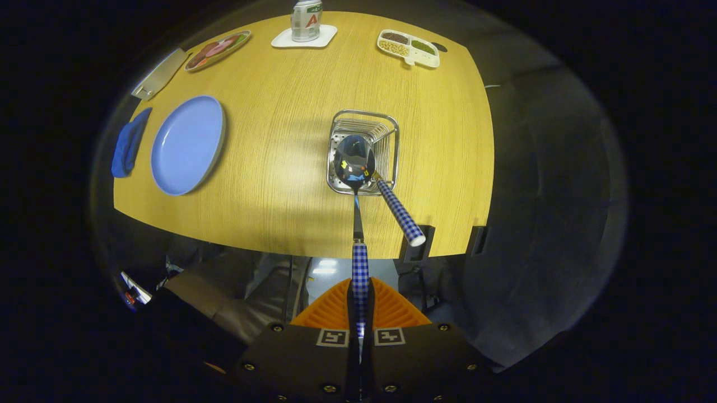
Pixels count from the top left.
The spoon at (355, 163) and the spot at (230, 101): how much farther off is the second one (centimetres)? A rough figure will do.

roughly 5 cm

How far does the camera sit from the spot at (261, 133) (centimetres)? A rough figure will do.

roughly 25 cm

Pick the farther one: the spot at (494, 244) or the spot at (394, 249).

the spot at (494, 244)

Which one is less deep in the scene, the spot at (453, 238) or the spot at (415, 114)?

the spot at (415, 114)

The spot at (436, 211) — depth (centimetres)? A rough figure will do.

roughly 33 cm

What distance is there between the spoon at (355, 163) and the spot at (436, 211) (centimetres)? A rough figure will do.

roughly 23 cm

